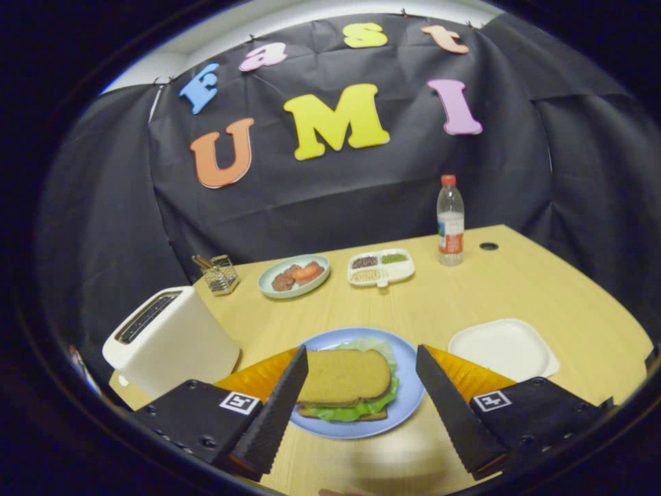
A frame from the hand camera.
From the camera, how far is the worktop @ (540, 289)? around 28.8 centimetres
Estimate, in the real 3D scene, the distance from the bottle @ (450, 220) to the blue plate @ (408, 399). around 41.9 centimetres
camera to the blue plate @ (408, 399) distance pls around 18.5 centimetres
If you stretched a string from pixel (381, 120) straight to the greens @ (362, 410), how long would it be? around 91.2 centimetres
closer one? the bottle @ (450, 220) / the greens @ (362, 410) the greens
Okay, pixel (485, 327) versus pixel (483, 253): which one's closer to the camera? pixel (485, 327)
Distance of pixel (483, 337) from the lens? around 24.5 centimetres
